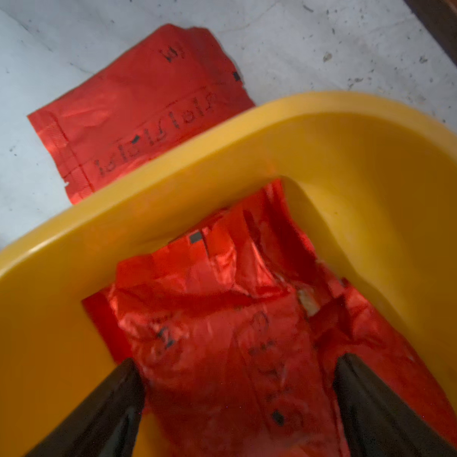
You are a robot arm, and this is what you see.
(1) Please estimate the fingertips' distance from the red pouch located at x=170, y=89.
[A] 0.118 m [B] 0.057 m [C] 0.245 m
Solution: A
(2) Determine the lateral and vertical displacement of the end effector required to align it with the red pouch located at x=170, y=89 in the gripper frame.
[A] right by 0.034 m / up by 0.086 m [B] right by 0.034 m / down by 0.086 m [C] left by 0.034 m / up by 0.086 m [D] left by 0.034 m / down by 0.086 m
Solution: C
